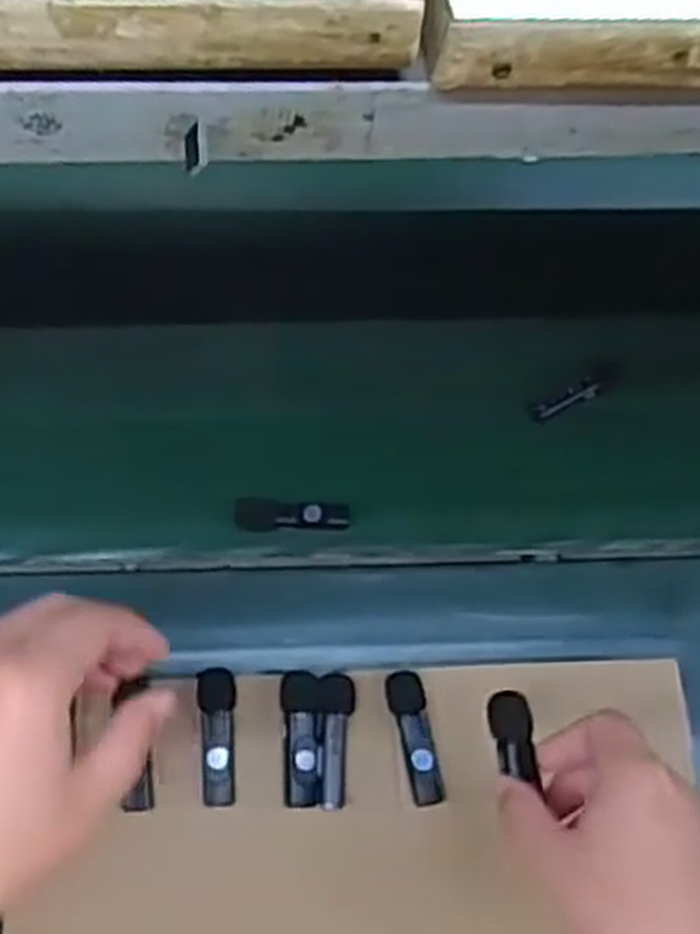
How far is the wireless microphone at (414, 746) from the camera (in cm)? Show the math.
Opposite edges: (400, 669), (430, 806)
Physical size across the line of sight: about 7.1 cm
Size in pixels = sqrt((430 - 400)^2 + (806 - 669)^2) = 140 px
Focal length: about 1050 px
Distance from the camera = focal length * physical size / size in pixels = 1050 * 7.1 / 140 = 53.2 cm
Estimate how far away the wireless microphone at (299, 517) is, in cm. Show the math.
Opposite edges: (233, 514), (350, 514)
Physical size across the line of sight: about 6.9 cm
Size in pixels = 350 - 233 = 117 px
Distance from the camera = focal length * physical size / size in pixels = 1050 * 6.9 / 117 = 61.9 cm
